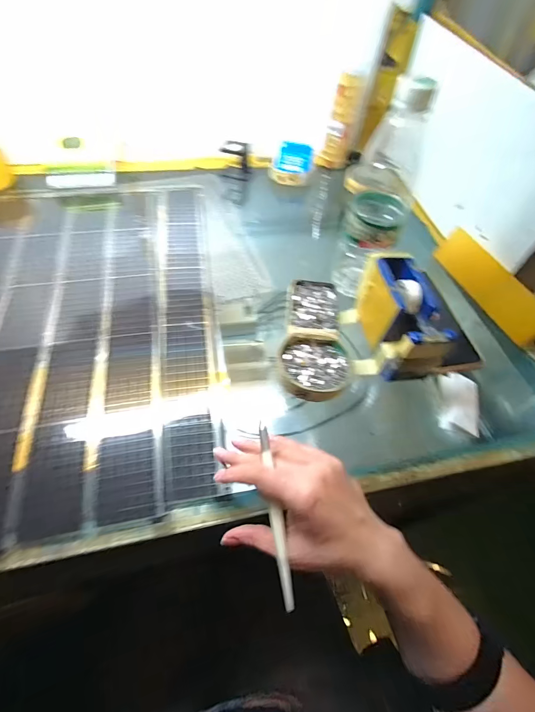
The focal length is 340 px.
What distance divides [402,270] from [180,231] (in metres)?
0.326

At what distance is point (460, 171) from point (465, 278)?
0.159m

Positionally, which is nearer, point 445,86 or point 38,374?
point 38,374

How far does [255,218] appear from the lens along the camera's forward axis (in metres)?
0.832

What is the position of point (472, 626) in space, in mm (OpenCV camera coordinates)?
(167, 221, 273)

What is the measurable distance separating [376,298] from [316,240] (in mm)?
479

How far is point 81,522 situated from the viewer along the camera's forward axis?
0.278m

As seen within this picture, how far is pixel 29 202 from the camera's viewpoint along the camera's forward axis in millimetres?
544

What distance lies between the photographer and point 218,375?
1.208 feet

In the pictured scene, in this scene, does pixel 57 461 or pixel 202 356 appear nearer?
pixel 57 461

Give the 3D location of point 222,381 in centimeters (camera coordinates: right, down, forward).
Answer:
(-4.8, 2.8, 36.4)

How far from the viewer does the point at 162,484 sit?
0.297 meters

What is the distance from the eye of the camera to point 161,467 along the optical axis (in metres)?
0.305

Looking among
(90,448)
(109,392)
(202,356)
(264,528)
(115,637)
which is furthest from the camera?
(115,637)

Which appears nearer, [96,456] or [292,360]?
[96,456]

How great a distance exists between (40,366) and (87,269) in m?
0.158

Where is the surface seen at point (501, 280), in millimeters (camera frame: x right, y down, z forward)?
(308, -99, 448)

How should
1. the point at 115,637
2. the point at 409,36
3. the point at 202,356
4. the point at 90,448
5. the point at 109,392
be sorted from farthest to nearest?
the point at 409,36 > the point at 115,637 > the point at 202,356 > the point at 109,392 > the point at 90,448

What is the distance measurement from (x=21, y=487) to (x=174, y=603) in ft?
1.213

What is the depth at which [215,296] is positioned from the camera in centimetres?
44.1

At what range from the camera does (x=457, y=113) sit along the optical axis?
1.660 feet

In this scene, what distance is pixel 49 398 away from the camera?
0.337m

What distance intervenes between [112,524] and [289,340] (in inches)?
9.70
